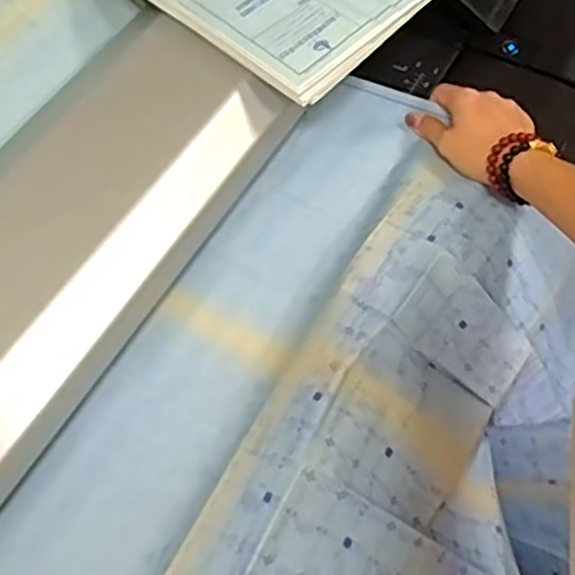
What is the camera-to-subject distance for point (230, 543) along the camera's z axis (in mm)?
479

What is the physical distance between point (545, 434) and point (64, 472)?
37.3cm

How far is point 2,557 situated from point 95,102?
33.8 centimetres

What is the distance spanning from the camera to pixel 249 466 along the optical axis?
50.3cm

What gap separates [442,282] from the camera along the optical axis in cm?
55.2

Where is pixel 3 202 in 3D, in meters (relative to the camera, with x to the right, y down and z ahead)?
(-0.213, -0.066, 0.584)

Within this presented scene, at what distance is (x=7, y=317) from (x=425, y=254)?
1.040 ft

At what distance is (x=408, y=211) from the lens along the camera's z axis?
1.910 ft

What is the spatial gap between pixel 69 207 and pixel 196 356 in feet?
0.51

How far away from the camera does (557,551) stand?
0.71 meters

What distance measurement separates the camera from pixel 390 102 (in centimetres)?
66.3

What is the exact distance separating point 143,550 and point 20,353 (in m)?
0.16

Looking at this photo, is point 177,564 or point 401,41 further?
point 401,41

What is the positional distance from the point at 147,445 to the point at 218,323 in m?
0.10

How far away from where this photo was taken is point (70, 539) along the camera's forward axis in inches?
21.27

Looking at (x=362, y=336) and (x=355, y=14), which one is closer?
(x=362, y=336)

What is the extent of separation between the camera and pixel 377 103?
0.67 meters

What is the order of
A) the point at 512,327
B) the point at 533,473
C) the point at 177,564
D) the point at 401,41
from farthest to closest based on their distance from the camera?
the point at 401,41, the point at 533,473, the point at 512,327, the point at 177,564

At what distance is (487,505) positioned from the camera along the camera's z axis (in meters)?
0.57

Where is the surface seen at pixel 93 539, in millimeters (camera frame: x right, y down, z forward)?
(-126, 165, 536)

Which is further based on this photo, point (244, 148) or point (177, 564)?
point (244, 148)

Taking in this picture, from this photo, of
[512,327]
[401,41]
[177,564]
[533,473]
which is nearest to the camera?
[177,564]

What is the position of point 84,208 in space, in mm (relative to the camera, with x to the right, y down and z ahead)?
(-158, -64, 602)
